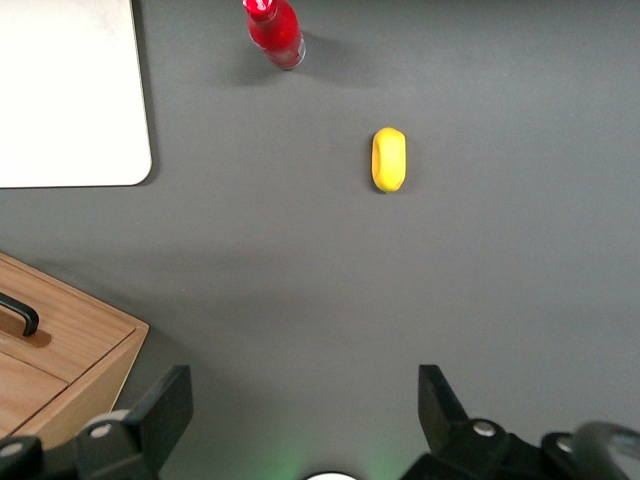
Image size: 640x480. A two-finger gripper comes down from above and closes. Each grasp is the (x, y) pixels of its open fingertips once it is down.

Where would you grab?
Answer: [[365, 160], [408, 158]]

